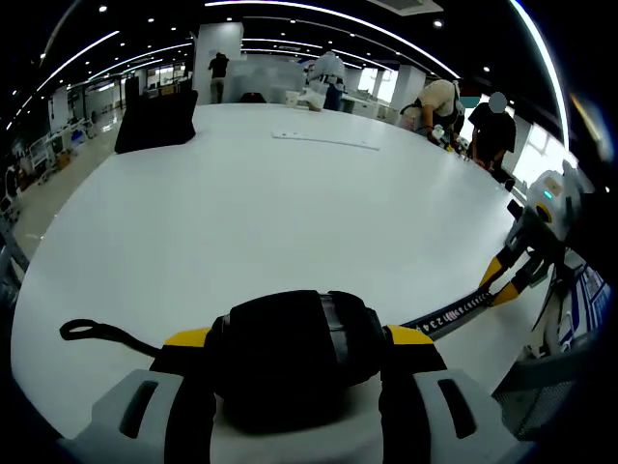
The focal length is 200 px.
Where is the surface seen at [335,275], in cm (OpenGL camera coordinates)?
(3.0, -3.8, -19.0)

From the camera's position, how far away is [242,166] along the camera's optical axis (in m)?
0.32

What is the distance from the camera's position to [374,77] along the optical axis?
4.46 m

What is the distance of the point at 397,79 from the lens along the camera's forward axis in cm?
410.4

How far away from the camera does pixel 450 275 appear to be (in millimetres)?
212

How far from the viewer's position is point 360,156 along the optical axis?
0.45 m

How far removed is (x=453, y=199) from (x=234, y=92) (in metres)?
1.09

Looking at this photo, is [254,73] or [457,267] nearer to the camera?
[457,267]

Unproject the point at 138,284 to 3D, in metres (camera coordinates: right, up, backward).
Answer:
(-0.153, -0.046, -0.139)

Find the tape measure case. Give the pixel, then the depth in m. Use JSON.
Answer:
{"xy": [291, 359], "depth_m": 0.061}

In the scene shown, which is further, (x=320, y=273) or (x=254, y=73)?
(x=254, y=73)

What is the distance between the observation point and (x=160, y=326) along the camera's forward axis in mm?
121

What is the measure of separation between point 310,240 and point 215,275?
0.341ft

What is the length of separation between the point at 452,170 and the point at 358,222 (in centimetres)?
67.2

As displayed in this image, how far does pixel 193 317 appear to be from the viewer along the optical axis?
0.14m

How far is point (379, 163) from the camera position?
43.6cm

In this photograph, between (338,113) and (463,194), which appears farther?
(338,113)

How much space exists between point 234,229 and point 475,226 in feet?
1.52
